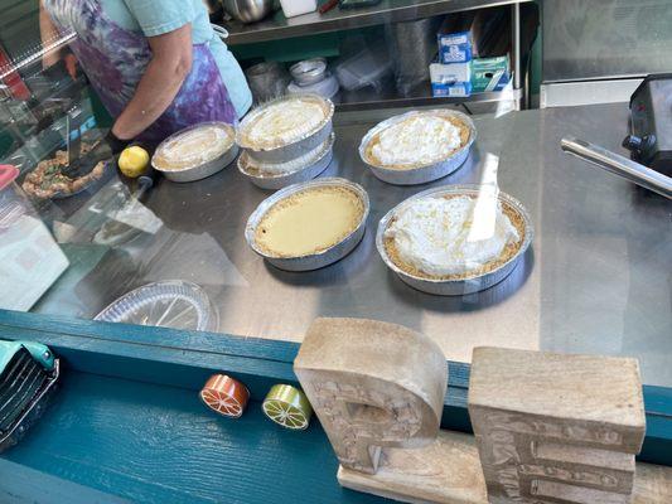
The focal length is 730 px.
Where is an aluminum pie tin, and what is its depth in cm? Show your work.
Position in the image: (464, 282)
Opposite edges: (378, 252), (531, 241)
Size in the image = sqrt((531 - 378)^2 + (252 - 241)^2) = 153 px
Actual size ≈ 22.5 cm
Distance = focal length * actual size / size in the image = 730 * 22.5 / 153 = 107.4 cm
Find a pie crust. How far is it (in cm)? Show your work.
Position in the image: (469, 272)
Opposite edges: (396, 265), (523, 237)
Size in the image = sqrt((523 - 396)^2 + (265 - 237)^2) = 130 px
Actual size ≈ 20.5 cm
Distance = focal length * actual size / size in the image = 730 * 20.5 / 130 = 115.1 cm
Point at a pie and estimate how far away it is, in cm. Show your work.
Position in the image: (453, 237)
Opposite edges: (383, 242), (523, 232)
Size in the image = sqrt((523 - 383)^2 + (242 - 232)^2) = 140 px
Actual size ≈ 21.7 cm
Distance = focal length * actual size / size in the image = 730 * 21.7 / 140 = 113.2 cm
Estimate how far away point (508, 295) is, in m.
1.061
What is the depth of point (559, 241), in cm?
111.9
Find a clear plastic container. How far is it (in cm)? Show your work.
Position in the image: (164, 306)
Opposite edges: (96, 315), (216, 309)
Size in the image = sqrt((216 - 96)^2 + (315 - 309)^2) = 120 px
Actual size ≈ 20.1 cm
Distance = focal length * actual size / size in the image = 730 * 20.1 / 120 = 122.3 cm
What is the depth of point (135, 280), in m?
1.280
